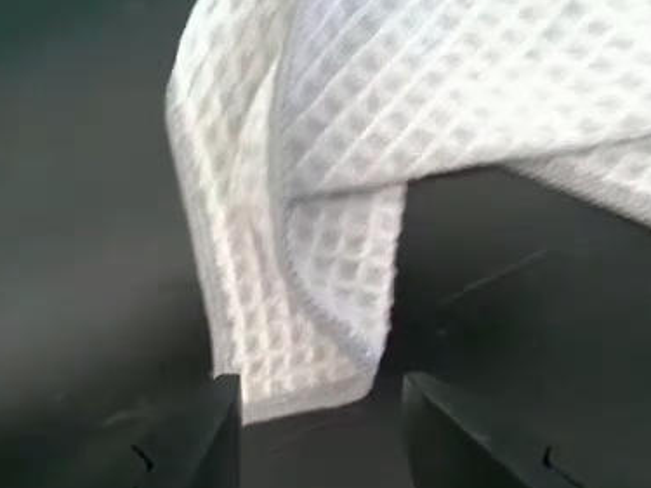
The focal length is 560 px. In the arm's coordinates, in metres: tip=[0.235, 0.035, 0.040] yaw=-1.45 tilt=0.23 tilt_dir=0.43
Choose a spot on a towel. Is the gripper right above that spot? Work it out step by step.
Towel: at (625, 91)
Spot straight below the gripper: (323, 359)
Offset right in the image ≈ 0.070 m
Offset up in the image ≈ 0.065 m
Image right, in the arm's axes = (cos(yaw), sin(yaw)) = (cos(-1.45), sin(-1.45)) = (0.121, -0.993)
Image up, in the arm's axes = (-sin(yaw), cos(yaw)) = (0.993, 0.121)
Move = offset right × image right + offset up × image up = 0.070 × (0.121, -0.993) + 0.065 × (0.993, 0.121) = (0.073, -0.062) m
Target = tip + move = (0.235, 0.035) + (0.073, -0.062) = (0.308, -0.027) m
Distance to move = √(0.073² + (-0.062)²) = 0.096 m
Lined up (within 0.02 m)? 0.096 ≥ 0.02, so no
